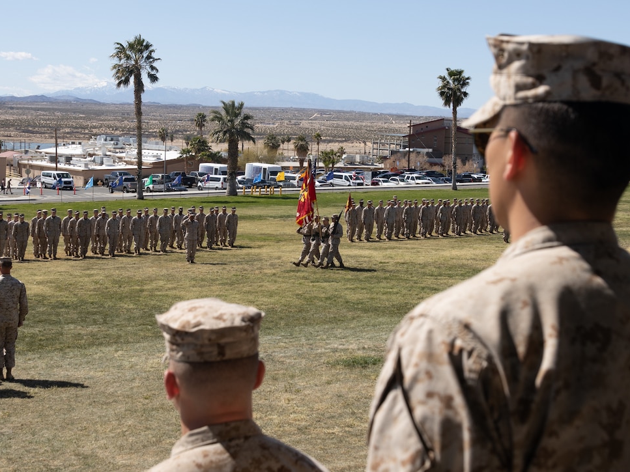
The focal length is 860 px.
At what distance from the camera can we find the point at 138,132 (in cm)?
5060

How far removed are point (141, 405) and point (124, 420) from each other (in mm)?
592

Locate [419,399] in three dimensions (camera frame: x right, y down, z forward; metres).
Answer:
(0.20, 0.32, 1.66)

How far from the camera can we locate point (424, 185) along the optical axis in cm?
6668

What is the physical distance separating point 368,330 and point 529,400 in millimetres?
13478

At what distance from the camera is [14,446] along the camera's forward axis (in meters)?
8.79

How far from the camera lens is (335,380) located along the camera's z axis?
11.2 meters

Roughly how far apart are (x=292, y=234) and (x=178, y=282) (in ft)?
43.3

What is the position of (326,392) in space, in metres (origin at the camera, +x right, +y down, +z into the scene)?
(0.14, 1.94, 10.61)

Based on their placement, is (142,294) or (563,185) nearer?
(563,185)

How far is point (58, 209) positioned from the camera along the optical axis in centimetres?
4304

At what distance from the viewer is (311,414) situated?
967 cm

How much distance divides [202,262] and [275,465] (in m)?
22.9

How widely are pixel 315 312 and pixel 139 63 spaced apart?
38.4 m

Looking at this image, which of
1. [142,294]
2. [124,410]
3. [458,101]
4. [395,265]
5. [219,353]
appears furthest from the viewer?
[458,101]

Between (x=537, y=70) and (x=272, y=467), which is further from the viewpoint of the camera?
(x=272, y=467)

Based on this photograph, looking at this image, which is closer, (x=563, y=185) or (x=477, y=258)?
(x=563, y=185)

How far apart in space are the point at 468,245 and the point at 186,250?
35.3ft

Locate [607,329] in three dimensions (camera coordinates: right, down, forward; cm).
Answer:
(61, 19, 178)

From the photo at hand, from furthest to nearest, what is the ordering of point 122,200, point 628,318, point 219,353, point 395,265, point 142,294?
point 122,200 > point 395,265 > point 142,294 > point 219,353 > point 628,318

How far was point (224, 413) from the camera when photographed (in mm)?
2711

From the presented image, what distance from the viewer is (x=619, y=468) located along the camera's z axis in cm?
178

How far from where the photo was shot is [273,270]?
23204 millimetres
